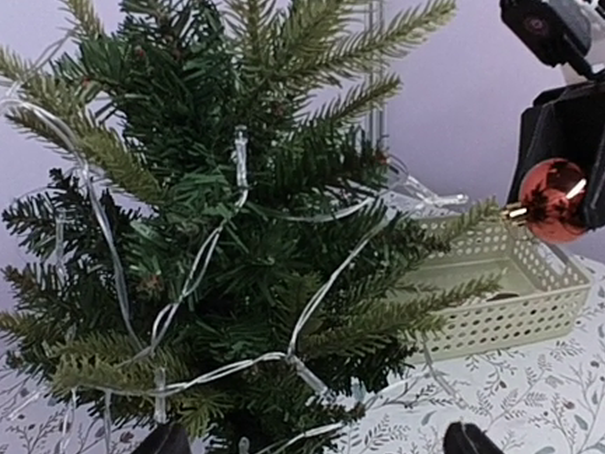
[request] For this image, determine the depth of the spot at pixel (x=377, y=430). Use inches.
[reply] 17.3 inches.
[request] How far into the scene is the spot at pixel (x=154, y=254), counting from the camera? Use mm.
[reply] 151 millimeters.
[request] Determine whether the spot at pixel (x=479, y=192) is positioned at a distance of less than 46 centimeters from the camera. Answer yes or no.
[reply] No.
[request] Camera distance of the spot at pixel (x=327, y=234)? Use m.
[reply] 0.200 meters.
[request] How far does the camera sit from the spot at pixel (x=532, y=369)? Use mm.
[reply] 491 millimeters.
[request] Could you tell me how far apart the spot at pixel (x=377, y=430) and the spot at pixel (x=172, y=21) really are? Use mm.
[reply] 408 millimeters.
